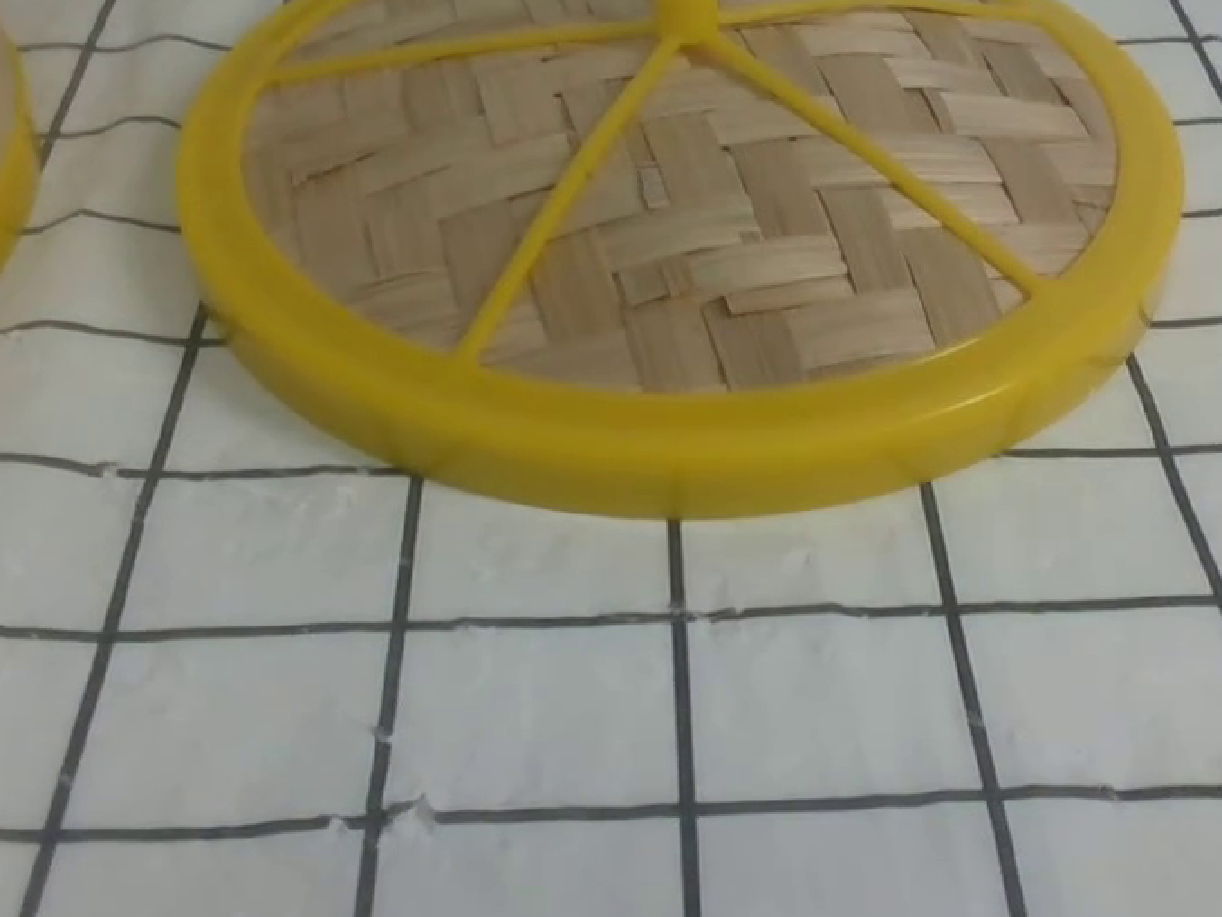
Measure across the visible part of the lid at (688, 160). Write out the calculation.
True size ≈ 18.9 cm
Endpoints: (246, 141), (1115, 179)
Size in the image = √((1115 - 246)² + (179 - 141)²) = 870 px
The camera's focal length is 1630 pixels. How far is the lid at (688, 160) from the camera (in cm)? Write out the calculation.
Depth = focal length · true size / size in the image = 1630 · 18.9 / 870 = 35.4 cm
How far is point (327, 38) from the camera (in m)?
0.392
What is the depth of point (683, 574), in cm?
29.3
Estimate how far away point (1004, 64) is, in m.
0.379
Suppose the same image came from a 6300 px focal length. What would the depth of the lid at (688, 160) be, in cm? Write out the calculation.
Depth = focal length · true size / size in the image = 6300 · 18.9 / 870 = 136.9 cm
